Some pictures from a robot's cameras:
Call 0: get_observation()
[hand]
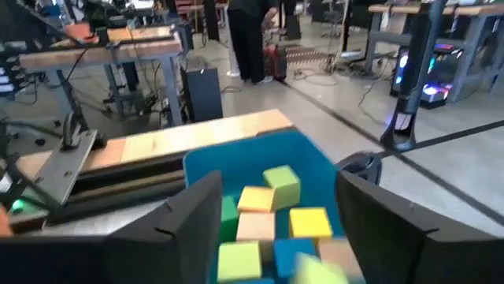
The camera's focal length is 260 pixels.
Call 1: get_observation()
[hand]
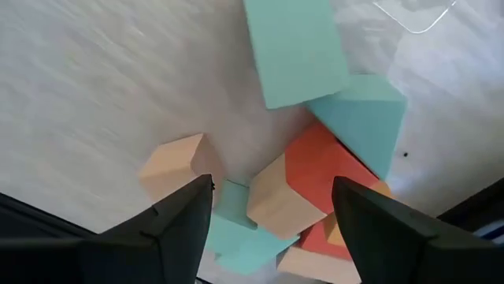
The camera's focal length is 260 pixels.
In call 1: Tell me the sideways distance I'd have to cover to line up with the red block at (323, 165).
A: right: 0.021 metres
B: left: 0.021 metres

A

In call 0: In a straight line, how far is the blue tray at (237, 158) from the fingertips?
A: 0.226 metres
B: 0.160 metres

B

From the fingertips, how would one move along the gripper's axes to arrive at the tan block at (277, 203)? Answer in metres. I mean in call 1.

right: 0.003 metres, down: 0.017 metres and forward: 0.012 metres

